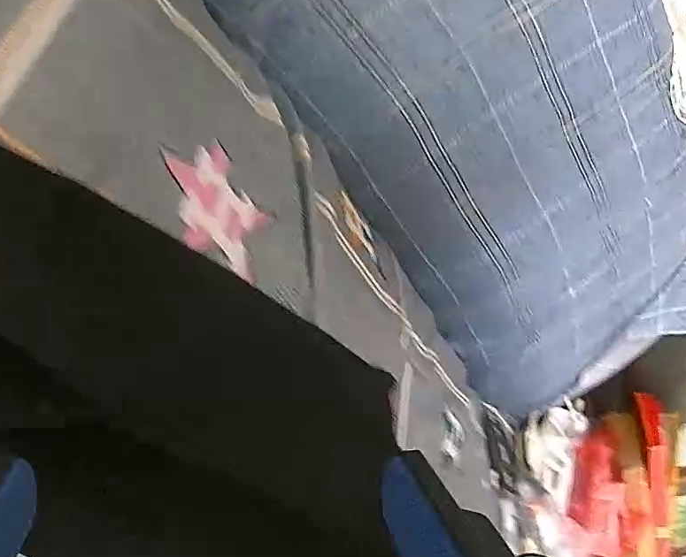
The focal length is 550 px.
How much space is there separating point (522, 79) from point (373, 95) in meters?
0.173

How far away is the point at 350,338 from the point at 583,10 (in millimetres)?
451

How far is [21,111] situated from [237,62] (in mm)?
238

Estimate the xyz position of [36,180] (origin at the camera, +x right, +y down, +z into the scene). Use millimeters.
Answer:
(-136, -47, 217)

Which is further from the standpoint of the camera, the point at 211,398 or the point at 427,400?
the point at 427,400

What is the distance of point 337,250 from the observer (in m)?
0.464

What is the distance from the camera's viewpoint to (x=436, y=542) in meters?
0.088

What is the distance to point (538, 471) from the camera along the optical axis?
86.2cm

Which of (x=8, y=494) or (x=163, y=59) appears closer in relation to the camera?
(x=8, y=494)

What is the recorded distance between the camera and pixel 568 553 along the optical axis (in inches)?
30.56

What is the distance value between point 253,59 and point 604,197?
0.475 meters

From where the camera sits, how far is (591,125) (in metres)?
0.601

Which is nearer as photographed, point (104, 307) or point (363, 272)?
point (104, 307)

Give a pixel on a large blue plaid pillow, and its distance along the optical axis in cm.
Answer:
(458, 45), 52.0 cm

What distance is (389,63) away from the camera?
0.520 meters

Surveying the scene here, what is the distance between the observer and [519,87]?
0.560m

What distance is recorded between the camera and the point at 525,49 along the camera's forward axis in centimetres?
53.4

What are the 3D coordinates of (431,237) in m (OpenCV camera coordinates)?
(0.109, -0.050, 0.660)

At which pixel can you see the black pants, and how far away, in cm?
(111, 345), 23.3 cm
